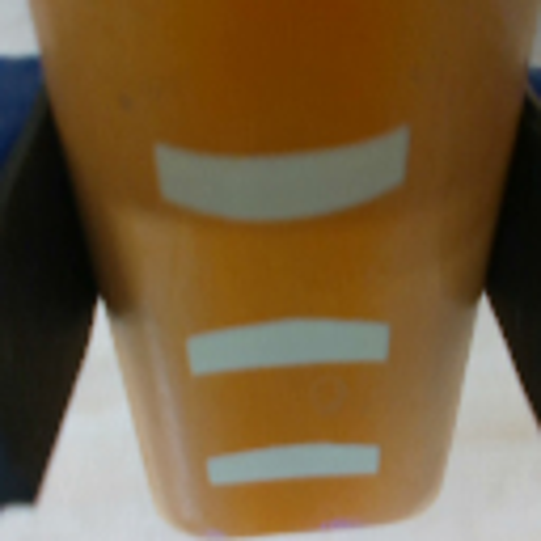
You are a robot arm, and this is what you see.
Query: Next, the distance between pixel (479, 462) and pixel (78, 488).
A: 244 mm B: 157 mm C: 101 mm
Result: C
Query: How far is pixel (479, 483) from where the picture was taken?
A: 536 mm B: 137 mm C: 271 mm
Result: B
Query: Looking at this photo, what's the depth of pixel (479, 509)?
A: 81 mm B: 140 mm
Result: B
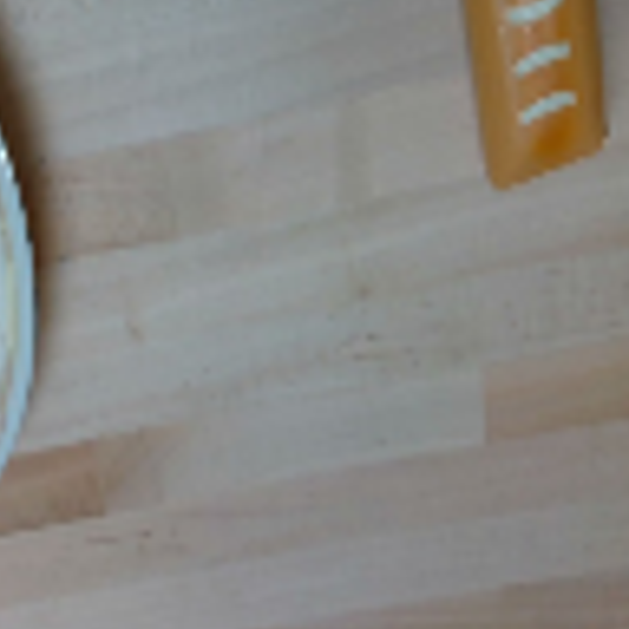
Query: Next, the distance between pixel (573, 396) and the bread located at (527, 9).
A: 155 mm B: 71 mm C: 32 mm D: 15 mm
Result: A
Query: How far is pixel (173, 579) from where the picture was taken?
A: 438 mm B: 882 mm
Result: A
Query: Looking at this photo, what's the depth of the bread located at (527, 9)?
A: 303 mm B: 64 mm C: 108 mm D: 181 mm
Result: A
